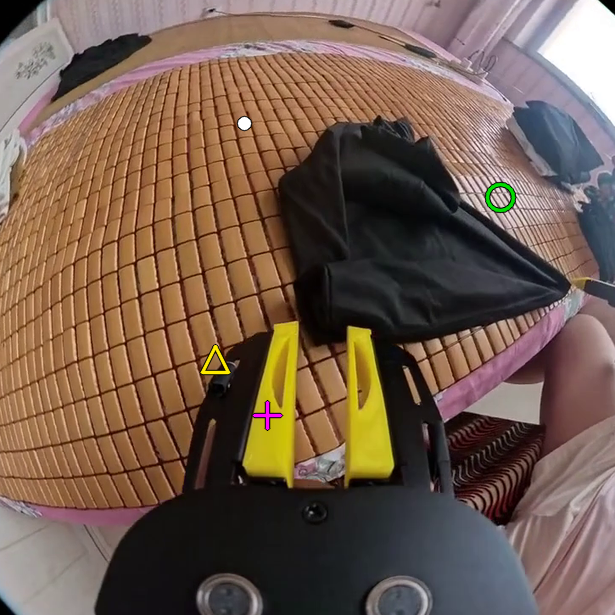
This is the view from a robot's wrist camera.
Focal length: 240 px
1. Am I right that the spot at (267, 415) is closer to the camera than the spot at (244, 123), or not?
Yes.
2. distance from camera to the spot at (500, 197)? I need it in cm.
35.8
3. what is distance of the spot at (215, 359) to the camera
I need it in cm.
22.2
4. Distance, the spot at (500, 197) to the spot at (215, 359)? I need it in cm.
56.9
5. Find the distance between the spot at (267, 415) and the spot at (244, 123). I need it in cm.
42.6
